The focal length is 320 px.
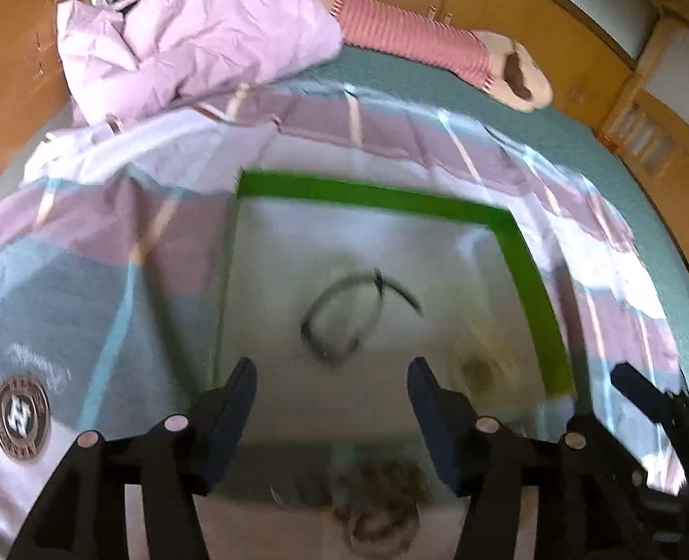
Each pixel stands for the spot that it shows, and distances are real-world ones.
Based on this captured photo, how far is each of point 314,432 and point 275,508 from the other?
6.7 centimetres

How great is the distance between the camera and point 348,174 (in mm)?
384

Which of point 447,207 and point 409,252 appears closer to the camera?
point 447,207

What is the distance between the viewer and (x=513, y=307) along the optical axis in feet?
0.970

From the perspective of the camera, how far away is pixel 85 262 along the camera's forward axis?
23.3cm

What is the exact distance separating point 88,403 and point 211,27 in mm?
565

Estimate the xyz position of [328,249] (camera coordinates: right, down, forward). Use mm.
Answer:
(-16, -30, 309)

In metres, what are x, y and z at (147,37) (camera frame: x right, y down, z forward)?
(-0.314, -0.398, 0.326)

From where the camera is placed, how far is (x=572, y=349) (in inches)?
12.49

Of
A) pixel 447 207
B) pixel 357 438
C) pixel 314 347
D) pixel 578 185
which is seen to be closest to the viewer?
pixel 357 438

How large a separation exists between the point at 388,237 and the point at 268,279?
0.132 meters

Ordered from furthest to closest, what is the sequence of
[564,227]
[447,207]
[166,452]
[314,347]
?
[564,227], [447,207], [314,347], [166,452]

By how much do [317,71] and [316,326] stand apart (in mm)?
569

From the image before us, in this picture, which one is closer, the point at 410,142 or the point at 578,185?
the point at 410,142

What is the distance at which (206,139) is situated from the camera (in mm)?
365

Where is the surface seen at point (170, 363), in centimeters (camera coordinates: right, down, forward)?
(-13.4, 6.5, 21.3)

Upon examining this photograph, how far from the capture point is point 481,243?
0.348m

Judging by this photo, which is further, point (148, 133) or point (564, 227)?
point (564, 227)

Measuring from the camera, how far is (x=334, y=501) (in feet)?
0.624

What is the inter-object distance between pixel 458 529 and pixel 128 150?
521 mm

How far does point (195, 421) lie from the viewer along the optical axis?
0.076 meters

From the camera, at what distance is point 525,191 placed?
18.14 inches

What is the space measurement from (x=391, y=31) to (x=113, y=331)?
3.181ft
